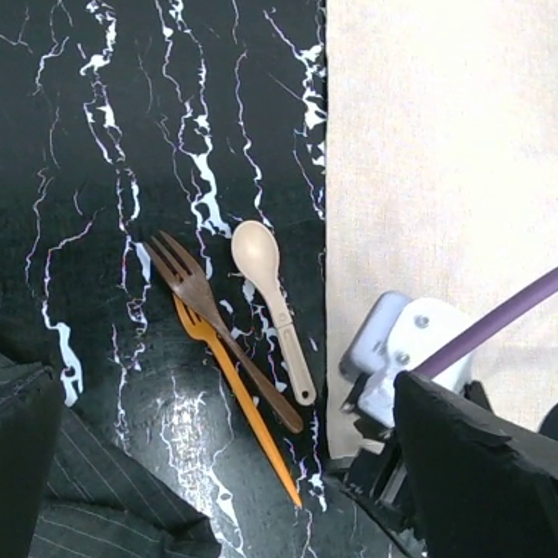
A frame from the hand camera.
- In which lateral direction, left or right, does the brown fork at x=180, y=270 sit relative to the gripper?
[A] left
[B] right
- [A]
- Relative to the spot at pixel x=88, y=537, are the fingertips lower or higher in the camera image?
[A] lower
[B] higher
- [B]
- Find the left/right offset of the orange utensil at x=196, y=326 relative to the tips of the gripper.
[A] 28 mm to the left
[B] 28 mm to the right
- [A]
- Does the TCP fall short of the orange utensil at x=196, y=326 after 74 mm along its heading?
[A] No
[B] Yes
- [B]
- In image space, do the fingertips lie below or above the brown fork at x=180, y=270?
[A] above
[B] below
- [B]
